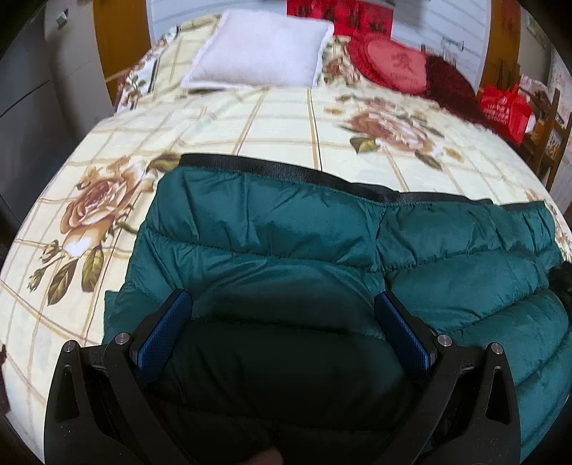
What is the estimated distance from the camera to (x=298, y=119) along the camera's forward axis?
0.343 meters

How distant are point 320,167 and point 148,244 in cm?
20.2

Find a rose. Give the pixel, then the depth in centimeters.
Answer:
[96,207], 21.7 centimeters

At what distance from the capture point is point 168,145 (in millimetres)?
294

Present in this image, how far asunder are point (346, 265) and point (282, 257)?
4.3cm

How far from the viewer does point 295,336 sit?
101 mm

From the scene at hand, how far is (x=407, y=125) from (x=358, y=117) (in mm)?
116

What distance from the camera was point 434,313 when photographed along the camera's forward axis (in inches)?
4.41

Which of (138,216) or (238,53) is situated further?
(238,53)

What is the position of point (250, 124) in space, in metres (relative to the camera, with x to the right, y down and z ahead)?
(-0.055, -0.181, 0.332)

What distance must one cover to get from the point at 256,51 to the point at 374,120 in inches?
15.52

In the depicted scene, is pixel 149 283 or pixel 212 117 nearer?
pixel 149 283

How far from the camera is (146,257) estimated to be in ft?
0.424

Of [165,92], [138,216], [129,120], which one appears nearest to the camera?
[138,216]

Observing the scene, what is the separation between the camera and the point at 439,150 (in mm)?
307

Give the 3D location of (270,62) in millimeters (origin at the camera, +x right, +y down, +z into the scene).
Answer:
(-36, -470, 469)

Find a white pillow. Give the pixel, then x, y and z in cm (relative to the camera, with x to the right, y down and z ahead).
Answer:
(260, 53), at (-6.3, -49.9, 45.9)

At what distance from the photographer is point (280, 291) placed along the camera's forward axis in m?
0.122

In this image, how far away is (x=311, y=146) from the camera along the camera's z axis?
283 millimetres

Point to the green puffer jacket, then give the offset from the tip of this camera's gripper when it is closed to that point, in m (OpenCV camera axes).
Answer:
(286, 229), offset (0.002, -0.037, 0.004)
